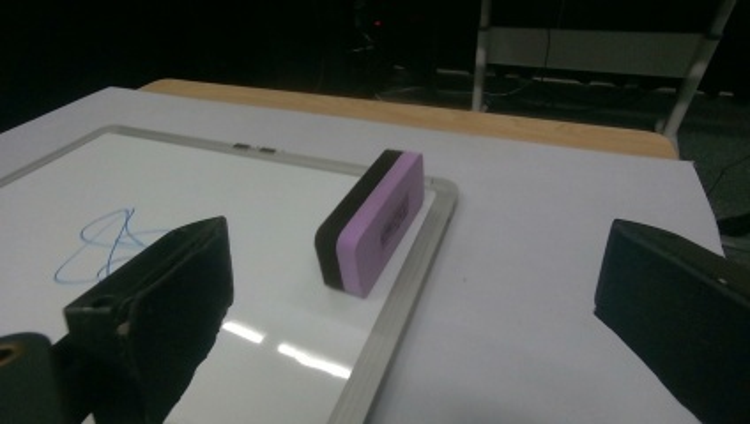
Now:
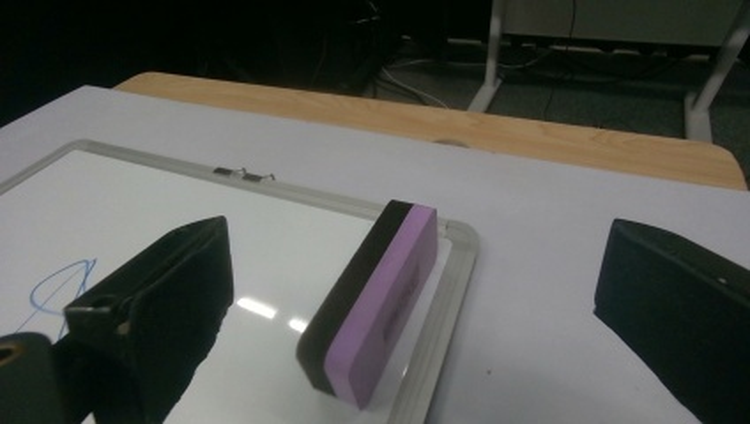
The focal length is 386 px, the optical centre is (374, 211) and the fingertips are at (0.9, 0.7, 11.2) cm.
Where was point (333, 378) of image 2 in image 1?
[342, 258]
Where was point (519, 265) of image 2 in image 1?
[491, 210]
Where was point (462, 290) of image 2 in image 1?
[444, 223]
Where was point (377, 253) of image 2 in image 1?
[375, 180]
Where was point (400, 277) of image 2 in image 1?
[393, 196]
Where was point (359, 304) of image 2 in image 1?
[362, 210]
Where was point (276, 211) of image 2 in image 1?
[289, 173]
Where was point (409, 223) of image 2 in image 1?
[400, 162]
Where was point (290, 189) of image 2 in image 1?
[301, 158]
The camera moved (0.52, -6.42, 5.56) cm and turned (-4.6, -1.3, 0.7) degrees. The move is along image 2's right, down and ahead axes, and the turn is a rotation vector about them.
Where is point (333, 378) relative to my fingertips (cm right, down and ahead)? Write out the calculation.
Match in image 1: (342, 258)
Lens distortion: small
Corrected for the turn = (342, 258) rotated by (4.6, 1.3, -0.7) degrees = (351, 227)
Disparity in y = 227 − 378 = -151 px
Pixels from centre = 227 − 211 = 16 px
Depth = (focal length × move down − pixels from centre × move ahead) ÷ disparity = (386 × (-6.42) − 16 × 5.56) ÷ (-151) = (-2478.12 − 88.96) ÷ (-151) = -2567.08 ÷ (-151) = 17.0 cm
Right of the camera = (x − centre x) × depth ÷ focal length = (333 − 374) × 17.0 ÷ 386 = -1.8 cm
Down from the camera = (y − centre y) × depth ÷ focal length = (378 − 211) × 17.0 ÷ 386 = 7.4 cm
Offset = (right, down, depth) − fingertips = (-1.8, 7.4, 17.0) − (0.9, 0.7, 11.2) = (-2.7, 6.7, 5.8) cm
If I closed now, would that point be between the fingertips? no
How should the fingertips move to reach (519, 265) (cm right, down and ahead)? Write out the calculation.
Match in image 1: (491, 210)
Lens distortion: small
Corrected for the turn = (491, 210) rotated by (4.6, 1.3, -0.7) degrees = (501, 177)
Disparity in y = 177 − 265 = -88 px
Pixels from centre = 177 − 211 = -34 px
Depth = (focal length × move down − pixels from centre × move ahead) ÷ disparity = (386 × (-6.42) − (-34) × 5.56) ÷ (-88) = (-2478.12 − (-189.04)) ÷ (-88) = -2289.08 ÷ (-88) = 26.0 cm
Right of the camera = (x − centre x) × depth ÷ focal length = (519 − 374) × 26.0 ÷ 386 = 9.8 cm
Down from the camera = (y − centre y) × depth ÷ focal length = (265 − 211) × 26.0 ÷ 386 = 3.6 cm
Offset = (right, down, depth) − fingertips = (9.8, 3.6, 26.0) − (0.9, 0.7, 11.2) = (8.9, 2.9, 14.8) cm
If I closed now, would that point be between the fingertips? no
